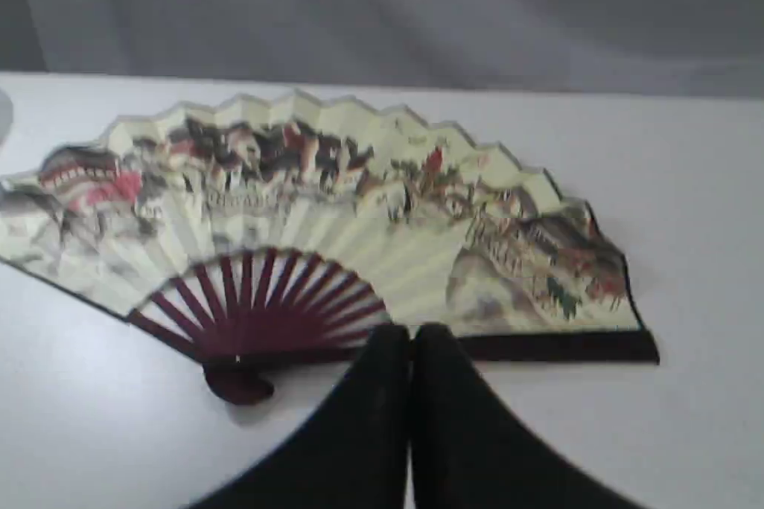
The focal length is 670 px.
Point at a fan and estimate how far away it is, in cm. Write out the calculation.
Location: (266, 226)
Endpoints: (25, 271), (591, 214)
Size in the image = √((591 - 25)² + (271 - 214)²) = 569 px
Physical size ≈ 46.9 cm
Depth = focal length × physical size / size in the image = 670 × 46.9 / 569 = 55.2 cm
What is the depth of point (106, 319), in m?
0.523
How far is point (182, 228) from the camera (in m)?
0.575
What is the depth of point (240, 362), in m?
0.476
